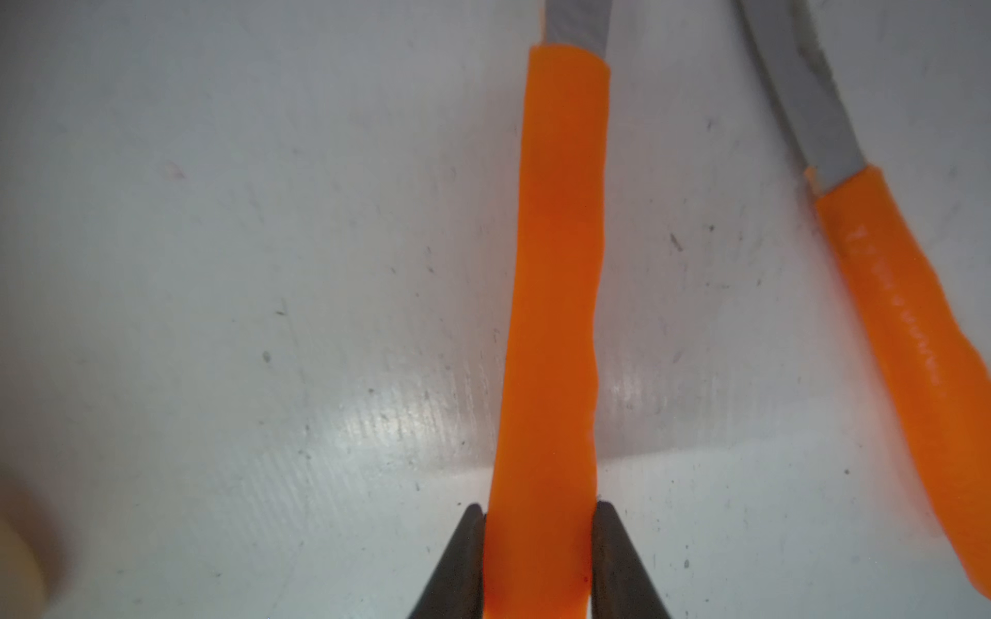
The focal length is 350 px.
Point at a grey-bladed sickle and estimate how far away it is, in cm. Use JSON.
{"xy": [779, 20], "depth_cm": 7.5}
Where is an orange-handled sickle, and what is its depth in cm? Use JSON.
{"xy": [573, 121], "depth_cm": 7.5}
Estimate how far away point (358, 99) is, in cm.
7.7
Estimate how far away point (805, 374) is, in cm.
10.0
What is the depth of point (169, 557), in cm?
10.8
